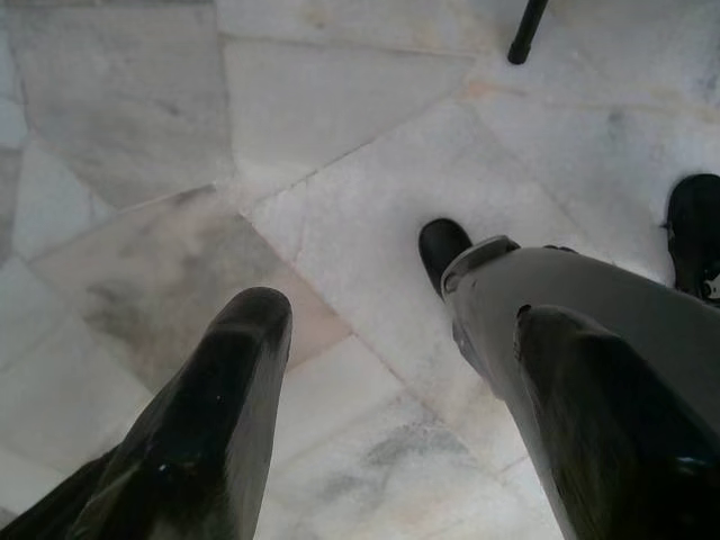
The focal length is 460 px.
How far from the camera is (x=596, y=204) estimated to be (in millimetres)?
602

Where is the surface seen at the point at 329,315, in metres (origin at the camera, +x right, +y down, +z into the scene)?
(-0.053, 0.066, 0.657)

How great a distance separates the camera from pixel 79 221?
670 mm

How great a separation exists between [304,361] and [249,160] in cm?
29.8

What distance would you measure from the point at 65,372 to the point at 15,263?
0.18 metres

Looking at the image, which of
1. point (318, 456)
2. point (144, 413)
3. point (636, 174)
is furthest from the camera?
point (318, 456)

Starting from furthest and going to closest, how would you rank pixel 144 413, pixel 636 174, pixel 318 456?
pixel 318 456 → pixel 636 174 → pixel 144 413

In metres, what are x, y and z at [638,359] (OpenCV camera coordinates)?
(0.044, 0.015, 0.073)

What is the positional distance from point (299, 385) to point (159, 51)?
50.9 centimetres

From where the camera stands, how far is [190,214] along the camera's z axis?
65.4 cm

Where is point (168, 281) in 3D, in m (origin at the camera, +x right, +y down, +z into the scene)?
(-0.293, 0.018, 0.673)

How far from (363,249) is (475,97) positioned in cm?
24.8

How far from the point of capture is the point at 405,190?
623 millimetres

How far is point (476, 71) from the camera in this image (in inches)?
23.29

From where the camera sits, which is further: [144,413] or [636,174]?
[636,174]

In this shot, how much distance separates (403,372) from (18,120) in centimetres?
66.4

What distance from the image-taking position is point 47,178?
66.4 centimetres

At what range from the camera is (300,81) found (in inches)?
24.20

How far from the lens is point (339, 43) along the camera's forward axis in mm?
602

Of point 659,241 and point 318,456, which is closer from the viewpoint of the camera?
point 659,241

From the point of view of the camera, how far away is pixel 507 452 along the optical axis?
662 millimetres

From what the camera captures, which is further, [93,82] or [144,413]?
[93,82]

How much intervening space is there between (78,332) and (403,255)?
20.19 inches
